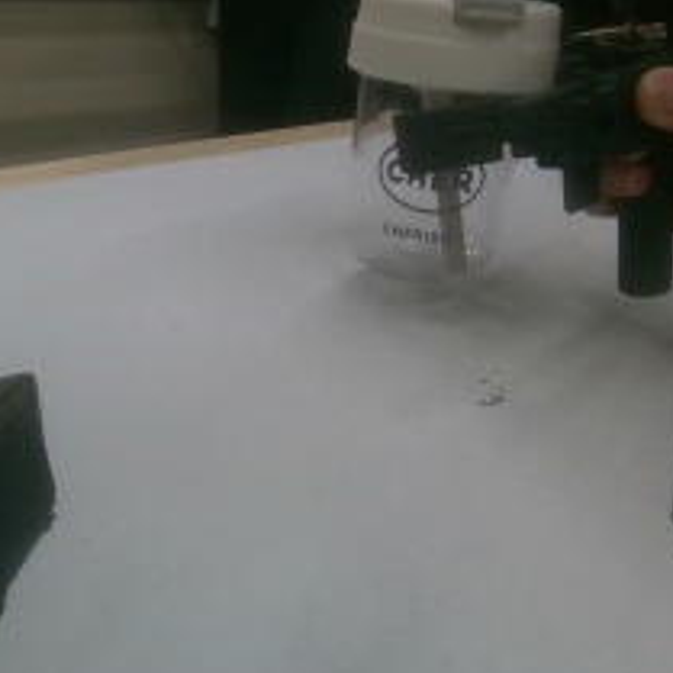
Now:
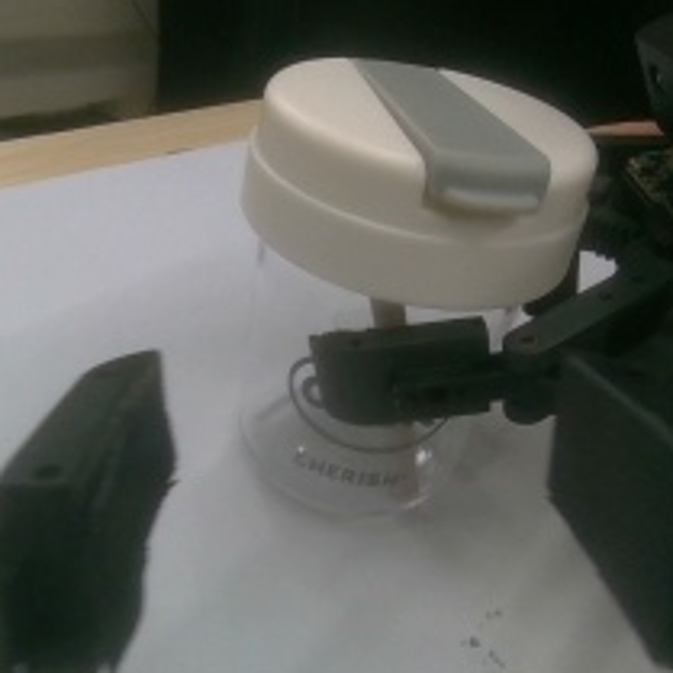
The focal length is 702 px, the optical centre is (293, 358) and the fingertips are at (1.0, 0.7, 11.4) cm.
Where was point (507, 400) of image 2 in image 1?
[511, 142]
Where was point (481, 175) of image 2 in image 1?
[484, 2]
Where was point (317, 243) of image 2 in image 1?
[394, 58]
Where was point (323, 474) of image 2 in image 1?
[401, 237]
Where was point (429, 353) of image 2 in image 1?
[462, 115]
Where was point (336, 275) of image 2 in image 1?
[406, 75]
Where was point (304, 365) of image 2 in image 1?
[388, 153]
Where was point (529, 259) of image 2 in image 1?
[519, 60]
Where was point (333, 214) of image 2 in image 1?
[402, 38]
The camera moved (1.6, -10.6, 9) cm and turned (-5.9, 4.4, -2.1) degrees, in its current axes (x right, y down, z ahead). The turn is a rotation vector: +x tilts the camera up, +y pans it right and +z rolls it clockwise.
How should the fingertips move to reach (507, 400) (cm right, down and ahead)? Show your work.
Match in image 1: (511, 142)
Lens distortion: small
Corrected for the turn = (511, 142) rotated by (5.9, -4.4, 2.1) degrees = (469, 73)
Disparity in y = 73 - 400 = -327 px
Pixels from centre = 73 - 358 = -285 px
Depth = (focal length * move down - pixels from centre * move ahead) / disparity = (702 * (-10.6) - (-285) * 9) / (-327) = (-7441.2 - (-2565)) / (-327) = -4876.2 / (-327) = 14.9 cm
Right of the camera = (x - centre x) * depth / focal length = (507 - 293) * 14.9 / 702 = 4.5 cm
Down from the camera = (y - centre y) * depth / focal length = (400 - 358) * 14.9 / 702 = 0.9 cm
From the fingertips = (right, down, depth) - fingertips = (4.5, 0.9, 14.9) - (1.0, 0.7, 11.4) = (3.5, 0.2, 3.5) cm
Would closing now pinch that exact spot? no
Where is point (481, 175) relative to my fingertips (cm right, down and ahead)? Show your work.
Match in image 1: (484, 2)
Lens distortion: small
Corrected for the turn = (484, 2) rotated by (5.9, -4.4, 2.1) degrees = (451, -79)
Disparity in y = -79 - 175 = -254 px
Pixels from centre = -79 - 358 = -437 px
Depth = (focal length * move down - pixels from centre * move ahead) / disparity = (702 * (-10.6) - (-437) * 9) / (-254) = (-7441.2 - (-3933)) / (-254) = -3508.2 / (-254) = 13.8 cm
Right of the camera = (x - centre x) * depth / focal length = (481 - 293) * 13.8 / 702 = 3.7 cm
Down from the camera = (y - centre y) * depth / focal length = (175 - 358) * 13.8 / 702 = -3.6 cm
From the fingertips = (right, down, depth) - fingertips = (3.7, -3.6, 13.8) - (1.0, 0.7, 11.4) = (2.7, -4.3, 2.4) cm
Would closing now pinch that exact spot? no
